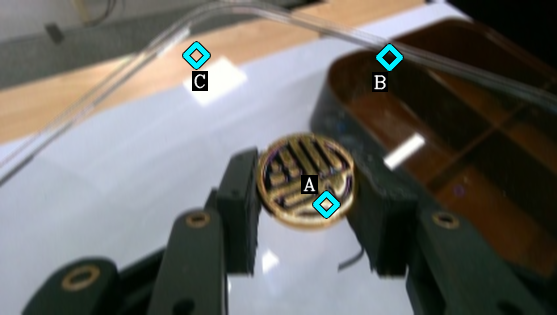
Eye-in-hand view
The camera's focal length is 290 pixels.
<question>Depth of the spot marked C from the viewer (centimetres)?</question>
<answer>about 35.1 centimeters</answer>
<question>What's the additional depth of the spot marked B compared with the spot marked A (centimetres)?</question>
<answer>about 23.2 centimeters</answer>
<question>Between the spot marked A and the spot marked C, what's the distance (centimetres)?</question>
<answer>about 32.1 centimeters</answer>
